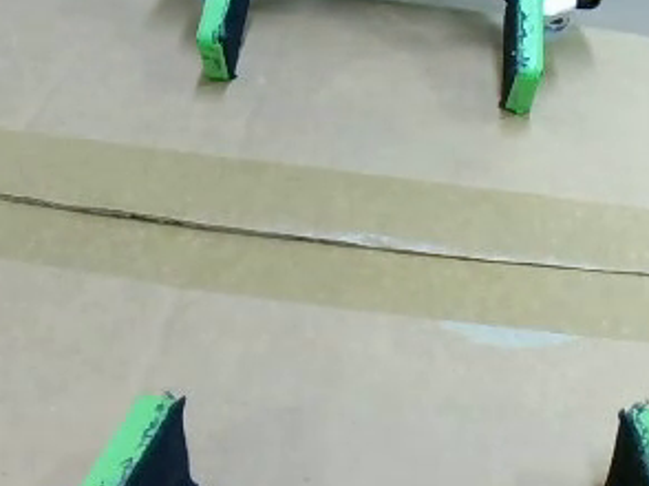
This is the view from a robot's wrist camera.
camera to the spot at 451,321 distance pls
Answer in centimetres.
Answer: 17.9 centimetres
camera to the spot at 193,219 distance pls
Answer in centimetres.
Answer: 19.8 centimetres
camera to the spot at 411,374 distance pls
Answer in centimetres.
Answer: 16.9 centimetres
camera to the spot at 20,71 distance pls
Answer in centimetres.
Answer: 24.2 centimetres
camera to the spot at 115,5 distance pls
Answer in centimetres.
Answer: 27.5 centimetres
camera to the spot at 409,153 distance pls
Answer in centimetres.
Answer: 22.0 centimetres
